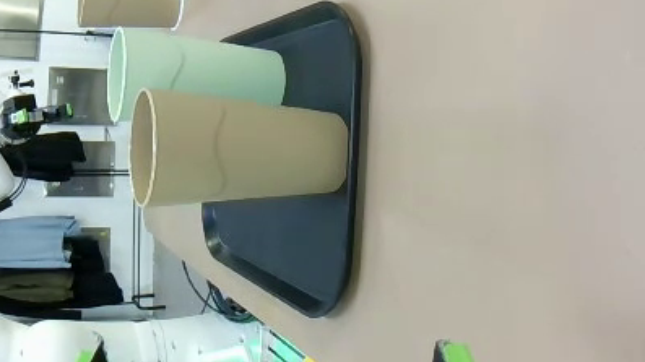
Ignore everything else; how wide is the tan cup at (239, 156)? Answer in inches. Return JSON.
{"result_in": 2.9}
How long is the tan cup at (239, 156)? Answer in inches. Return JSON.
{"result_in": 6.6}
Estimate how far from the lens the mint cup at (200, 70) is. Answer in inches. Return JSON.
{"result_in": 20.1}
How far away from the viewer does the tan cup at (239, 156) sit? Answer in inches. Return JSON.
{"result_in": 16.0}
How far is the tan cup at (239, 156) from the mint cup at (200, 70)? Answer in inches. Return JSON.
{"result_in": 5.5}
